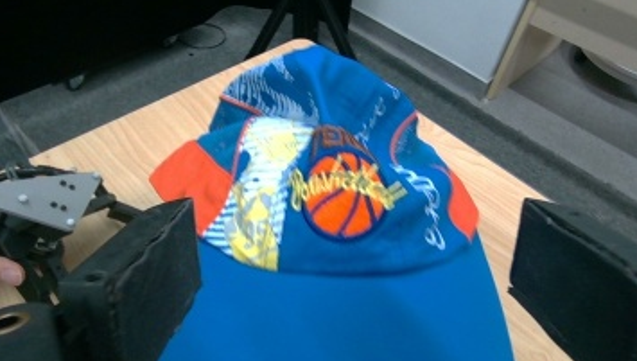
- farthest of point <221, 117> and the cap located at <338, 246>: Point <221, 117>
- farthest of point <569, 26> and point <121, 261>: Point <569, 26>
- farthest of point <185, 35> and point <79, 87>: Point <185, 35>
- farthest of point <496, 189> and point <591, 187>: Point <591, 187>
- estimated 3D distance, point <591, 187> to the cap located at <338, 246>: 1443mm
